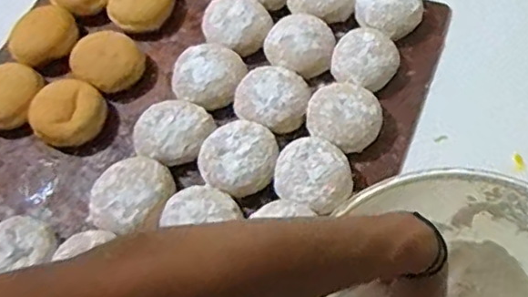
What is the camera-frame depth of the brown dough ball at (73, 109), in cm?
74.0
